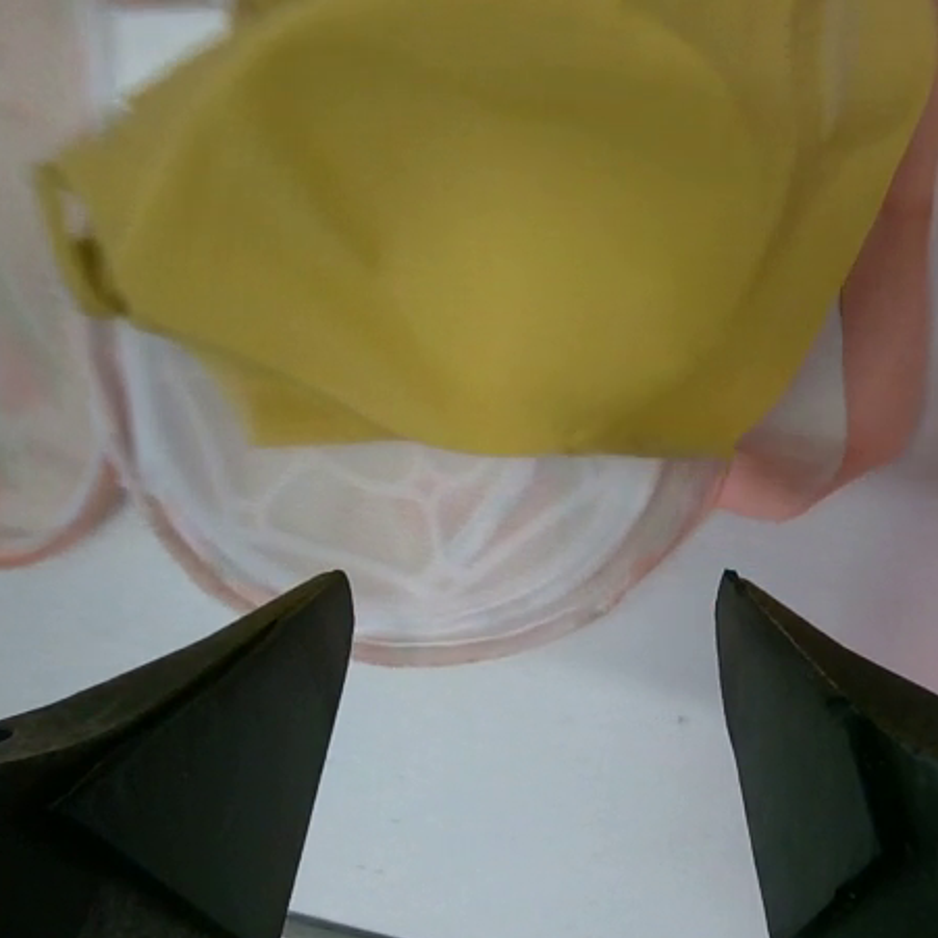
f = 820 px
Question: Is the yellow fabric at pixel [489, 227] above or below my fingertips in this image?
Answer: Above.

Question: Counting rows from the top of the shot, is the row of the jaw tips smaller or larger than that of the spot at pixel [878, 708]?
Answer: Smaller.

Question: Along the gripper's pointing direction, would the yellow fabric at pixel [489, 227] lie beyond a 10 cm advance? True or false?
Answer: False.

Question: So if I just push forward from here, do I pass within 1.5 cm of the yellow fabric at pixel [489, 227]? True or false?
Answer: False.

